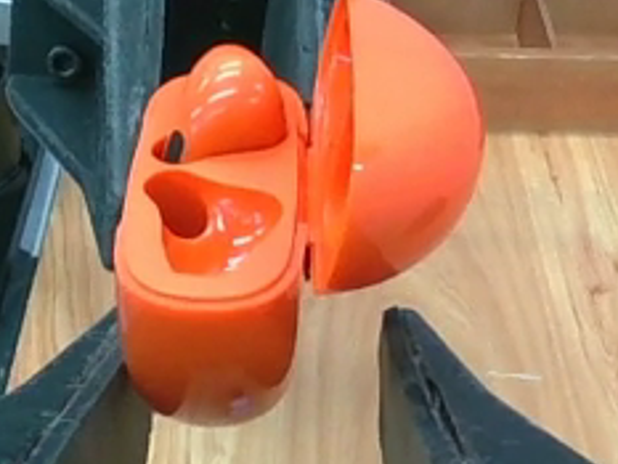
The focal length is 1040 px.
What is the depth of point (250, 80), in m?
0.124
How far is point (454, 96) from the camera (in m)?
0.110
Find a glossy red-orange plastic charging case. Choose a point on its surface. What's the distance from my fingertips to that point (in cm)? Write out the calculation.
Where the fingertips would meet: pixel (265, 333), depth ≈ 14.9 cm
Glossy red-orange plastic charging case: pixel (245, 205), depth ≈ 11.5 cm
Forward = object depth - fingertip depth = 11.5 - 14.9 = -3.4 cm
Right of the fingertips ≈ -0.1 cm
Down from the fingertips ≈ -1.9 cm
Straight-line distance = sqrt(forward^2 + right^2 + down^2) = sqrt((-3.4)^2 + (-0.1)^2 + (-1.9)^2) = 3.9 cm
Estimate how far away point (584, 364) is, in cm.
44.0
